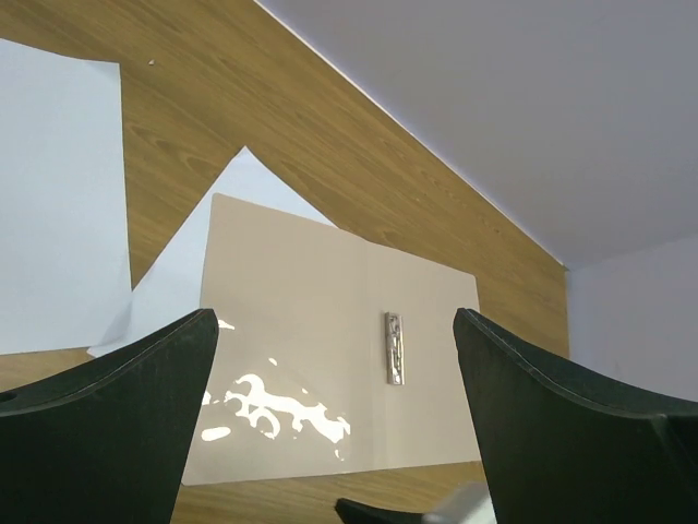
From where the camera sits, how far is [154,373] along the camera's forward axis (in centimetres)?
10.4

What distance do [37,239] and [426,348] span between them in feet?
1.625

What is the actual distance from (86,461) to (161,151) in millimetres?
453

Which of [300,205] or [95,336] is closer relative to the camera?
[95,336]

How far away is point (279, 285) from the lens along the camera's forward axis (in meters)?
0.513

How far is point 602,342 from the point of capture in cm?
91.7

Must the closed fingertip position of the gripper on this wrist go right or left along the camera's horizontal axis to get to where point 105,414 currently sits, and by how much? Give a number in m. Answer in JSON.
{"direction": "left", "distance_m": 0.042}

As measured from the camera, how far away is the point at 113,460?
87 millimetres

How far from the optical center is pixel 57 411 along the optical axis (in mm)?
70

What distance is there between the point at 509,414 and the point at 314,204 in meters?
0.508

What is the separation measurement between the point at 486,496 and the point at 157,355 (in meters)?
0.177

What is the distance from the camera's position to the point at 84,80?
43.6 cm

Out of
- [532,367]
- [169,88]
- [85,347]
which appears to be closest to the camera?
[532,367]

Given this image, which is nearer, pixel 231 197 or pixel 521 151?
pixel 231 197

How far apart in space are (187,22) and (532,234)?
78.6cm

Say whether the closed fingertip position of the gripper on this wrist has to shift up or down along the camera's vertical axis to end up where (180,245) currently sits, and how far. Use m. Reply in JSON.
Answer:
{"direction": "up", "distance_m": 0.042}

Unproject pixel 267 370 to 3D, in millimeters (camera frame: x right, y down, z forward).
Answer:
(-93, 114, 470)

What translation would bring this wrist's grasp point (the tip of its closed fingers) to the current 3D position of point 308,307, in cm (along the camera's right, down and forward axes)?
(-4.8, 3.1, 38.0)

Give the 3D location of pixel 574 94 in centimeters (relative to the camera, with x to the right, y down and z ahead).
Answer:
(35.0, -27.2, 66.6)

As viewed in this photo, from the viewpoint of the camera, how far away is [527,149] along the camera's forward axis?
30.47 inches

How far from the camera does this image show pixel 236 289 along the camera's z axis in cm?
47.5

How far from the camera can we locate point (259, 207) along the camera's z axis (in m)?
0.526

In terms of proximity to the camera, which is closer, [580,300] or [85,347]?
[85,347]

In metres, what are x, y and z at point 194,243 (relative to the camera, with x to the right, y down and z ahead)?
(-0.170, -0.025, 0.460)

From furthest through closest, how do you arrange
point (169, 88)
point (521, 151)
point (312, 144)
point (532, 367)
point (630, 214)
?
point (630, 214) > point (521, 151) > point (312, 144) > point (169, 88) > point (532, 367)

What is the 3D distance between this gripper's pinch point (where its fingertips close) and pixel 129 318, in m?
0.322

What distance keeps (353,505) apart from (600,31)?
2.173ft
